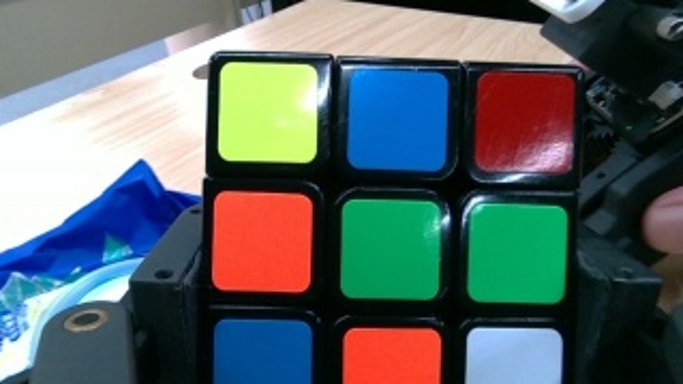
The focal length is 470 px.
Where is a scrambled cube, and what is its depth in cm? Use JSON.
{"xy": [392, 237], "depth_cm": 7.7}
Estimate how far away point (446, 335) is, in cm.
7.7
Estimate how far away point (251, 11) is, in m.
1.89
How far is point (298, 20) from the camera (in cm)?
57.1
